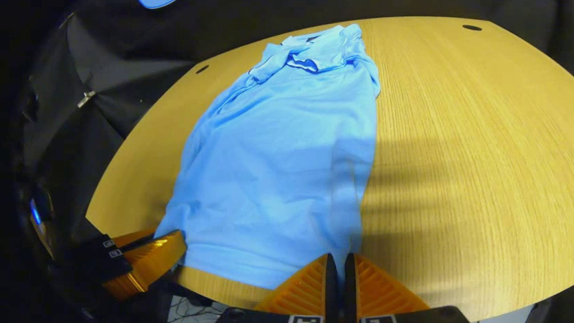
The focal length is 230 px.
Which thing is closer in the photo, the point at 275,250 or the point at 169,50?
the point at 275,250

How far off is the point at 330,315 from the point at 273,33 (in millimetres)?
790

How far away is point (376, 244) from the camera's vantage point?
0.444ft

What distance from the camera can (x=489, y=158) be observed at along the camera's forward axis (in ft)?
0.425

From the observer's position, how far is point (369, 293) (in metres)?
0.084

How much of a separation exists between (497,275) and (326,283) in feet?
0.392

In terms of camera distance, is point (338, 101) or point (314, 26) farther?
point (314, 26)

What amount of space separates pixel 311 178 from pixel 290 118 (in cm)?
10.1

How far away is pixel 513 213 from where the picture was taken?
0.093 meters

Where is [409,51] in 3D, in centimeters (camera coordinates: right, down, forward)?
(19.9, -22.0, 29.2)

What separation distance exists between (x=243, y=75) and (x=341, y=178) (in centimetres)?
30.7

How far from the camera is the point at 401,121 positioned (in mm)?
197

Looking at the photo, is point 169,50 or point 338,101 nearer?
point 338,101

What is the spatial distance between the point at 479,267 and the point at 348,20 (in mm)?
729

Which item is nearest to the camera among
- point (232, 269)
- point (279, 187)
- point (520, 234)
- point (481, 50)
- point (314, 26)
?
point (520, 234)

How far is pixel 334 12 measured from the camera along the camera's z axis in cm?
51.0

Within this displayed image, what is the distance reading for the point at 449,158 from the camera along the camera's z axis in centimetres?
14.9

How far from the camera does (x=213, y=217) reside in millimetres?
204

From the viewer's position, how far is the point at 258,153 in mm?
236

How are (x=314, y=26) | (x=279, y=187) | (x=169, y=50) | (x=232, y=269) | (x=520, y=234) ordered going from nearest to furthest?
(x=520, y=234)
(x=232, y=269)
(x=279, y=187)
(x=314, y=26)
(x=169, y=50)

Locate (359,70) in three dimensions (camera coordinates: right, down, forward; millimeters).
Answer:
(95, -145, 269)

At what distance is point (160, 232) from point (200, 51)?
0.786 m

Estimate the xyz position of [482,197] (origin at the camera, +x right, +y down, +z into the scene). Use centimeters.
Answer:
(14.5, 3.3, 11.5)
